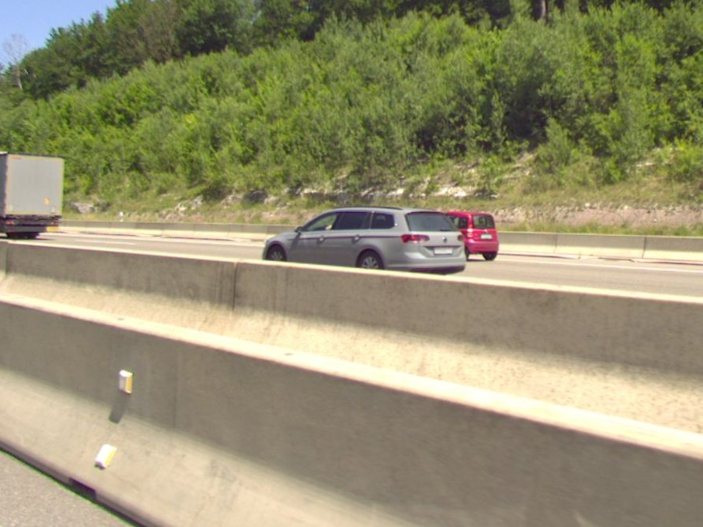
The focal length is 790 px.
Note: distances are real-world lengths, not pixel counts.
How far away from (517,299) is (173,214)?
161 ft

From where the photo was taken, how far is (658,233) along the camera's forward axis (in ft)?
95.4

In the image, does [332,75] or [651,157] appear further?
[332,75]

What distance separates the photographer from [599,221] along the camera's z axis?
32033 mm

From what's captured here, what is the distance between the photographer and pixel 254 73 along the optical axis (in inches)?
2788

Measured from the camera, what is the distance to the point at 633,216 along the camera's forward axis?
103 ft

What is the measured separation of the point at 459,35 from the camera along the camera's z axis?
5091 centimetres

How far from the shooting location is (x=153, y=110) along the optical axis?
256 ft

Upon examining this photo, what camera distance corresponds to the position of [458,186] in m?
40.8

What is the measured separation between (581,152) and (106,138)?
54281 mm

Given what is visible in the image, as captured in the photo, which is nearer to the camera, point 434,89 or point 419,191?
point 419,191

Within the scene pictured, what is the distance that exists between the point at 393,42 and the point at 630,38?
22.3m

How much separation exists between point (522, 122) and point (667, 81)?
7.88m

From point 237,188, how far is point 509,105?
71.5 feet

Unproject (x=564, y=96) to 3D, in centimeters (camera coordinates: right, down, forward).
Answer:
(1113, -845, 3983)

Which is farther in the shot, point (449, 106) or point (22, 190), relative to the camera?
point (449, 106)

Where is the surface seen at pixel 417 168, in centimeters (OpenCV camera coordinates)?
(388, -541, 4581)

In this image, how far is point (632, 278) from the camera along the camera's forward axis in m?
18.5

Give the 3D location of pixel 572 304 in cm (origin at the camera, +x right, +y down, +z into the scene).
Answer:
(349, 64, 1221)

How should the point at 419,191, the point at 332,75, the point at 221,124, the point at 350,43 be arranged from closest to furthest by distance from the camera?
the point at 419,191, the point at 332,75, the point at 221,124, the point at 350,43

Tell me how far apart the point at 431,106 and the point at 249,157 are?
17.0 metres

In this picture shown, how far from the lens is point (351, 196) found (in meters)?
47.2

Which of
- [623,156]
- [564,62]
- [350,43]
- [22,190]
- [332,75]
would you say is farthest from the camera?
[350,43]
